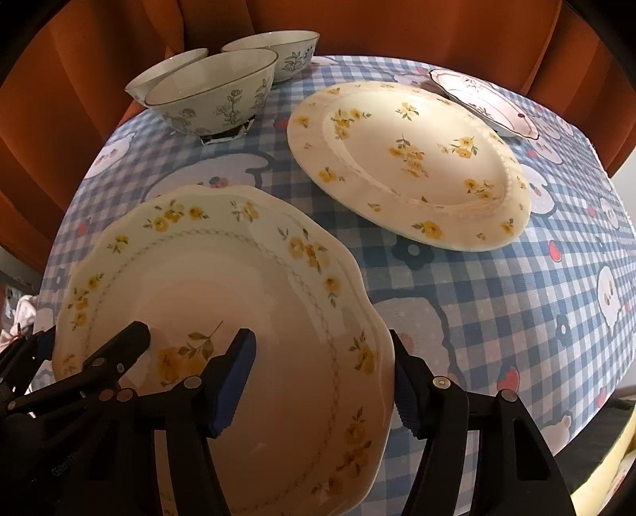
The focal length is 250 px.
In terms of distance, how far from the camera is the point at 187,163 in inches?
7.45

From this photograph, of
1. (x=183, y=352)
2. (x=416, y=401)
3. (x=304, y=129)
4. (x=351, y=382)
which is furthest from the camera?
(x=304, y=129)

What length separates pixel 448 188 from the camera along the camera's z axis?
16.1 centimetres

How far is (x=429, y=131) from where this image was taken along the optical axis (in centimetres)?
18.8

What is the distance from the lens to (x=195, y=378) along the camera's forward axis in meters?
0.073

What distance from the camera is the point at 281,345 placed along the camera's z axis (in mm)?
118

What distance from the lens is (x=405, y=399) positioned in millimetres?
75

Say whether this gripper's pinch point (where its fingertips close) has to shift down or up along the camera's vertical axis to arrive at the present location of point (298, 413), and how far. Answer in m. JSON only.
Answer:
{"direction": "down", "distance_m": 0.032}

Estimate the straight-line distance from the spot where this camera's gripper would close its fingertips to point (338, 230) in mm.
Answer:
70

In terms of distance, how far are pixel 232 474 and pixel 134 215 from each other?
0.163m

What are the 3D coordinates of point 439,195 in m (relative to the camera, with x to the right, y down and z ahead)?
(0.090, -0.056, 0.157)

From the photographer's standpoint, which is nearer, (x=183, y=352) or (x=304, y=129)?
(x=183, y=352)

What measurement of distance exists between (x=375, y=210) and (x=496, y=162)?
0.471 feet

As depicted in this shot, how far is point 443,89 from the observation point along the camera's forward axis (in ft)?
0.647

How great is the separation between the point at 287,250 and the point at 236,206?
3.8 centimetres

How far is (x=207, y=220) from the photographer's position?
0.131 metres

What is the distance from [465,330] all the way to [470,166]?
14.2 cm

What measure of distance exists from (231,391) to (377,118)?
0.773ft

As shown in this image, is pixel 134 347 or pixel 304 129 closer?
pixel 134 347

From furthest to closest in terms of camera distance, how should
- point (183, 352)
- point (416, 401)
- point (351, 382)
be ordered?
point (183, 352)
point (351, 382)
point (416, 401)

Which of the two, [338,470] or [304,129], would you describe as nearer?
[338,470]

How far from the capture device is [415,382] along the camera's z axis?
7.4 centimetres

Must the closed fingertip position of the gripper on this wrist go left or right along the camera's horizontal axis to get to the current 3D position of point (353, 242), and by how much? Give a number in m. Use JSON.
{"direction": "right", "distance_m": 0.022}

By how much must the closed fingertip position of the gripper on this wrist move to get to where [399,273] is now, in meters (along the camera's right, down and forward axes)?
(0.050, -0.036, 0.014)

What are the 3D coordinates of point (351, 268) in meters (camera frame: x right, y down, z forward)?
(0.015, -0.001, 0.103)

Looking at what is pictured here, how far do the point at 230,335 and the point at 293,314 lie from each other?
3.7cm

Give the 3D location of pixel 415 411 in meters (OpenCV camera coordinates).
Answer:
(0.032, 0.045, 0.065)
